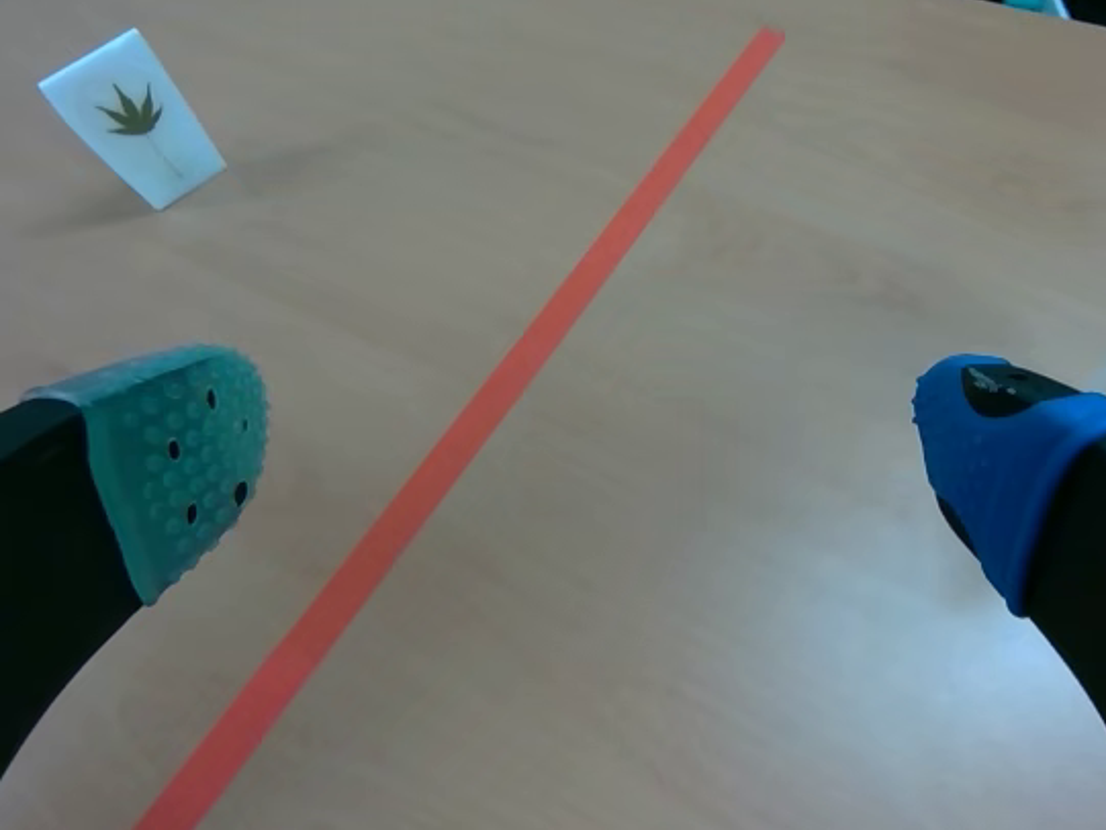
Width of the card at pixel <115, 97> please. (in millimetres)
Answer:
55 millimetres
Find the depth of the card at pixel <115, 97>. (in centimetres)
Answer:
42.9 centimetres
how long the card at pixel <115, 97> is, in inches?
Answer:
3.6 inches
